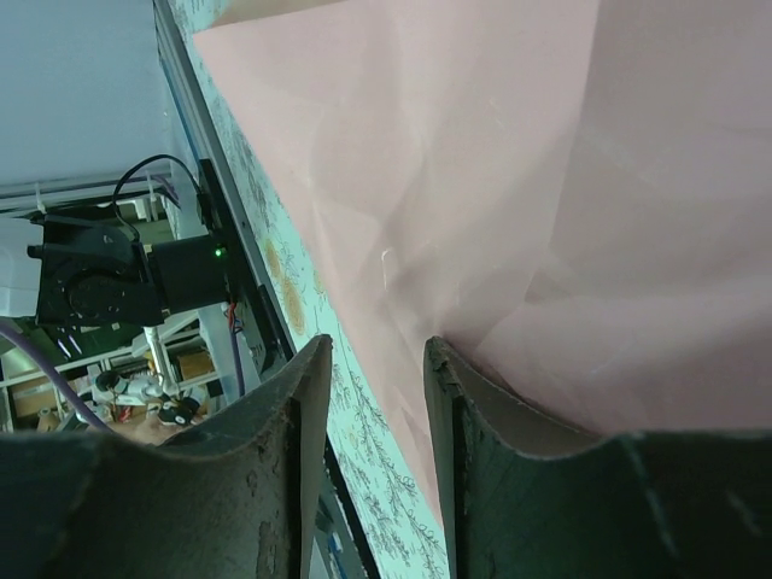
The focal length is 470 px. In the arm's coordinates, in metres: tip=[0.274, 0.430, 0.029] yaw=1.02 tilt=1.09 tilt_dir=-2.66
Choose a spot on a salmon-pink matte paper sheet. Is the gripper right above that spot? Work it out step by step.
Salmon-pink matte paper sheet: at (528, 181)
Going straight down, the gripper lands at: (433, 329)
Error right in the image: about 0.036 m
Error up in the image: about 0.055 m
Image right, in the arm's axes = (cos(yaw), sin(yaw)) = (cos(1.02), sin(1.02)) = (0.523, 0.852)
Image up, in the arm's axes = (-sin(yaw), cos(yaw)) = (-0.852, 0.523)
Move = error right * image right + error up * image up = 0.036 * (0.523, 0.852) + 0.055 * (-0.852, 0.523) = (-0.028, 0.059) m
Goal = tip + move = (0.274, 0.430) + (-0.028, 0.059) = (0.246, 0.489) m
Distance to move = sqrt((-0.028)^2 + 0.059^2) = 0.065 m
Lined up (within 0.02 m)? 0.065 >= 0.02, so no
